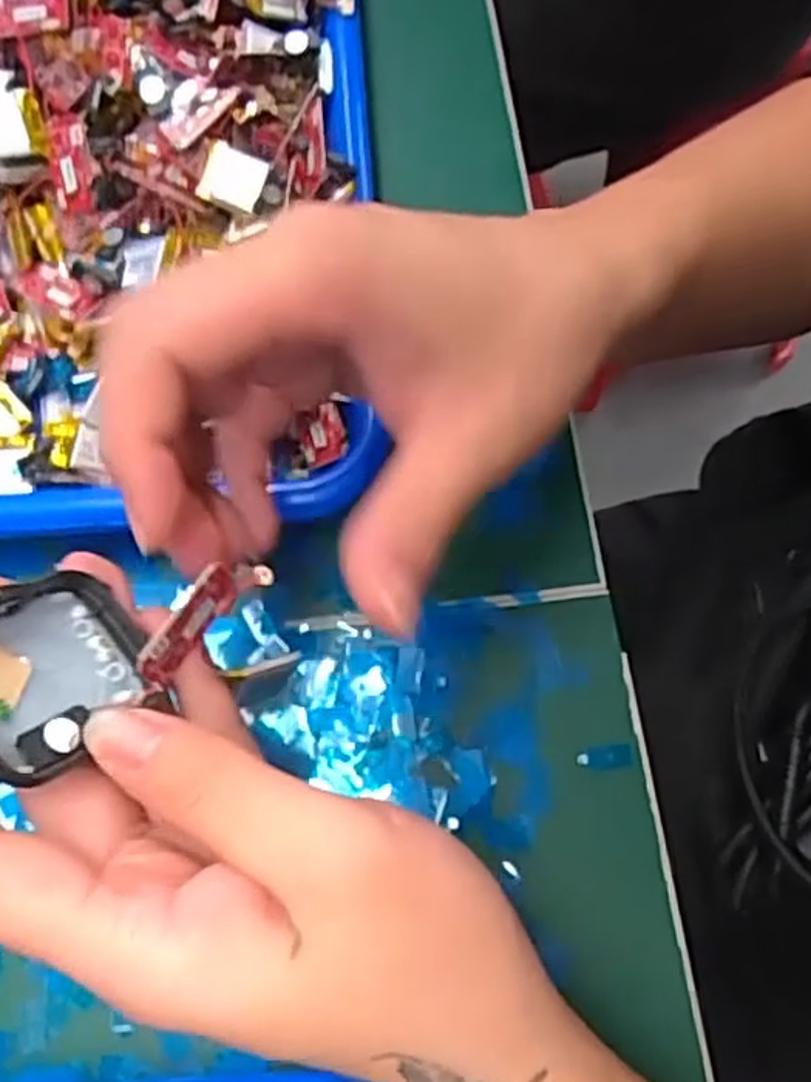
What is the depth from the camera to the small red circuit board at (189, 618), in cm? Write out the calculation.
Edges: (232, 568), (145, 680)
Physical span parallel to the image plane ≈ 3.2 cm
Span in pixels = √((232 - 145)² + (680 - 568)²) = 142 px
Focal length ≈ 900 px
Distance from the camera = focal length × physical span / span in pixels = 900 × 3.2 / 142 = 20.3 cm
